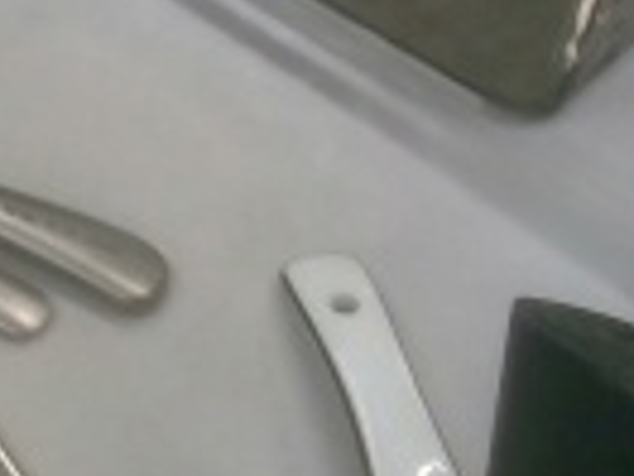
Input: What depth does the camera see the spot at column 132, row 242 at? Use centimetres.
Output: 22.9cm
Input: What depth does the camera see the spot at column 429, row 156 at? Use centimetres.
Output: 26.1cm
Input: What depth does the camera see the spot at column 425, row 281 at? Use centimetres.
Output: 23.7cm
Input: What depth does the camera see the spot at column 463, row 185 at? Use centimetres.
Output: 25.6cm
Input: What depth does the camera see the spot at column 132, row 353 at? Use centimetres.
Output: 21.6cm
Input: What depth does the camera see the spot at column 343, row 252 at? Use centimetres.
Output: 23.8cm
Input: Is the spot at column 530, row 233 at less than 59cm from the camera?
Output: yes
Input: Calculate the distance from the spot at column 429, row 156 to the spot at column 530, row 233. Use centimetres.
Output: 3.0cm
